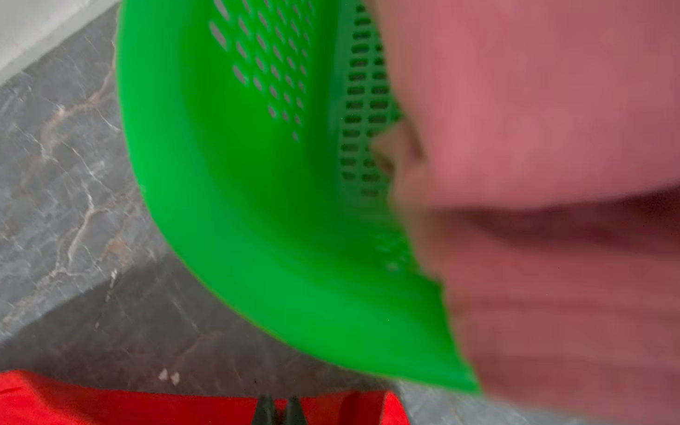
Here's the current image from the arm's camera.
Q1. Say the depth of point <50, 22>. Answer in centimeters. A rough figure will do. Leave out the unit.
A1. 18

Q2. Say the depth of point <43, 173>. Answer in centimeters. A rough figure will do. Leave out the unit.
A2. 17

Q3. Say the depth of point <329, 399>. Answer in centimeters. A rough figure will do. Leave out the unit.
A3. 14

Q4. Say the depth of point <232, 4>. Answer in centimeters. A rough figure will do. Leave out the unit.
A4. 8

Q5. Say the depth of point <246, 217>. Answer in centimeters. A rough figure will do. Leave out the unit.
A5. 7

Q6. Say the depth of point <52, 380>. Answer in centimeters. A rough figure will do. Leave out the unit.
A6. 15

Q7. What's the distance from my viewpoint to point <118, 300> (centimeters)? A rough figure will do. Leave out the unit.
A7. 15

